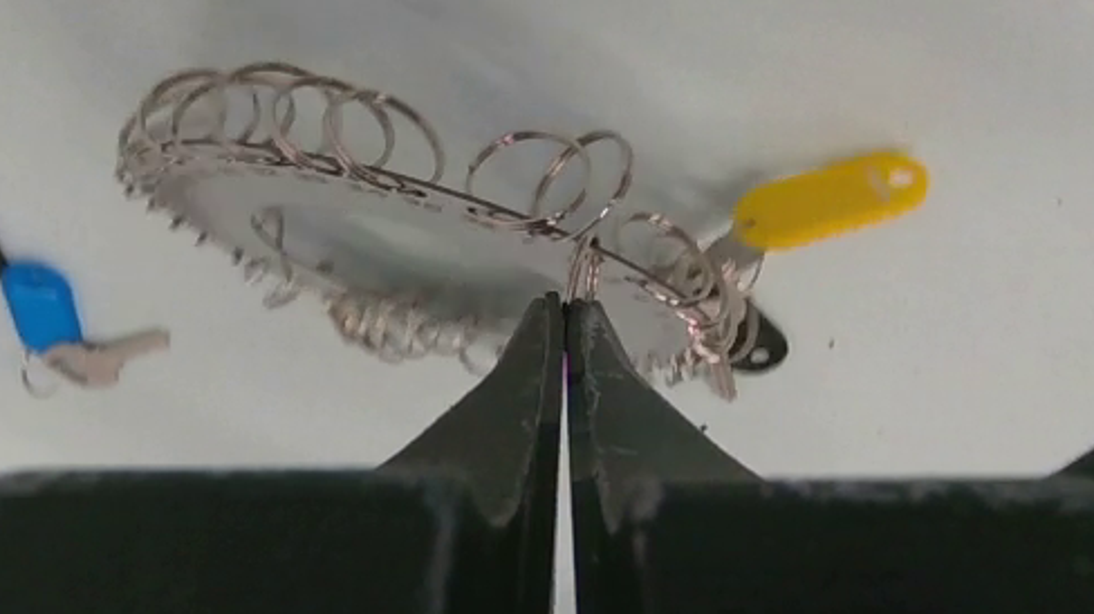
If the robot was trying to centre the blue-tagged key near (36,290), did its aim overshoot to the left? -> no
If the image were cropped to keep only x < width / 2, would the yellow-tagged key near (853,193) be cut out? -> yes
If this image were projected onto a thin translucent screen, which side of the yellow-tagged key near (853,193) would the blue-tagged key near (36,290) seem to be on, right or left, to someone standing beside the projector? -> left
